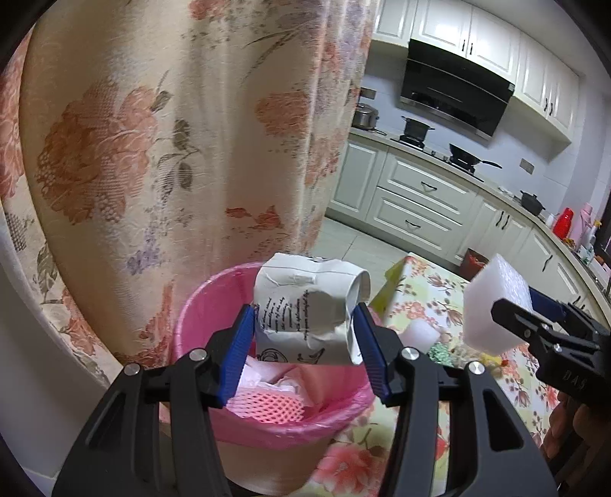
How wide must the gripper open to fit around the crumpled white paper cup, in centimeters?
Looks like 5.0 centimeters.
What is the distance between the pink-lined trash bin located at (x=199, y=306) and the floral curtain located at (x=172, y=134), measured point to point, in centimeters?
That's roughly 20.5 centimeters.
